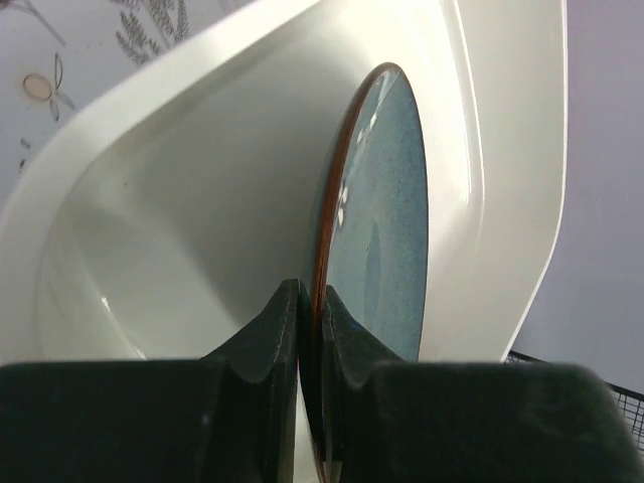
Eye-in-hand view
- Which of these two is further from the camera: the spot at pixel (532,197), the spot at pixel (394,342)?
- the spot at pixel (532,197)
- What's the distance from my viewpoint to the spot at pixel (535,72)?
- about 29.3cm
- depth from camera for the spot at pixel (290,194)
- about 22.2cm
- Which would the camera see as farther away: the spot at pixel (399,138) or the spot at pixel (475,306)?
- the spot at pixel (475,306)
